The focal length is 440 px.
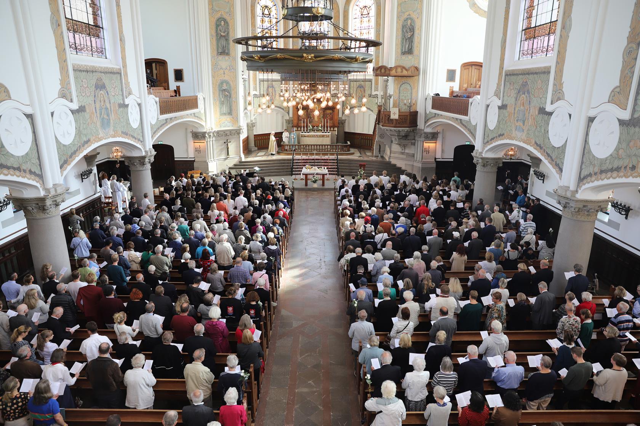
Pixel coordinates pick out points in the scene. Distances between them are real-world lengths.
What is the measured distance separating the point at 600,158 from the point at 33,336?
11289 mm

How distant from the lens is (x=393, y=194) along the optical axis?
51.9 feet

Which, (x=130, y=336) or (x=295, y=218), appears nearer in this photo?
(x=130, y=336)

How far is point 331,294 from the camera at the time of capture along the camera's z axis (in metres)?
11.6

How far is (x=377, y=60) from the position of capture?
28734 millimetres

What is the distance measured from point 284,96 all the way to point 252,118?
11702 millimetres

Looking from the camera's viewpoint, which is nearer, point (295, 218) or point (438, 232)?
point (438, 232)

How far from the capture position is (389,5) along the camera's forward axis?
2472 centimetres

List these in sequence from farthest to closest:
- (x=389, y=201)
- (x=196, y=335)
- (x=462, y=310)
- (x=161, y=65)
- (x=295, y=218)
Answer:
(x=161, y=65) > (x=295, y=218) > (x=389, y=201) > (x=462, y=310) > (x=196, y=335)

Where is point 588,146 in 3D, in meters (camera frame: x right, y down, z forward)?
(5.88, -1.46, 9.60)

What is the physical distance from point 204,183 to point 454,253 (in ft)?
35.1

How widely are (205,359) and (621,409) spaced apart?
6.00 meters

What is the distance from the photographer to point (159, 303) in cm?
752

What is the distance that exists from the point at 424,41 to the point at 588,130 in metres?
14.7

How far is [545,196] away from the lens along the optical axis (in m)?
16.8

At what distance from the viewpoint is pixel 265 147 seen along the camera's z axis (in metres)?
31.6

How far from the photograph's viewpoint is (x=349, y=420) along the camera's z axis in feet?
23.9

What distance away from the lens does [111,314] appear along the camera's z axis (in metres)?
7.75

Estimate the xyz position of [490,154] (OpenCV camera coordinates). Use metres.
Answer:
(5.82, -2.00, 14.96)

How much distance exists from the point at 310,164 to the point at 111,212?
13444 mm

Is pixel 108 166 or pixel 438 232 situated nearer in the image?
pixel 438 232

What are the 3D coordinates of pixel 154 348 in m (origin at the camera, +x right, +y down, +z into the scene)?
(-2.50, 2.04, 6.60)

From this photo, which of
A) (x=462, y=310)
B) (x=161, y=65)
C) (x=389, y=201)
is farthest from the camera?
(x=161, y=65)
